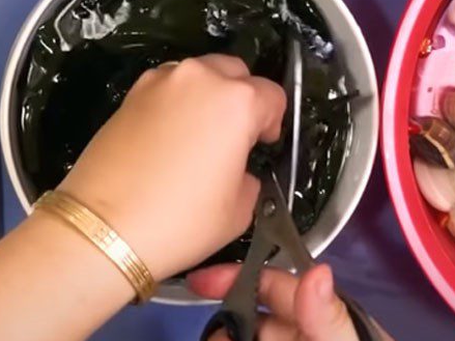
Input: I need the length of the gold bracelet. Use cm. A rough figure will do.
Output: 7
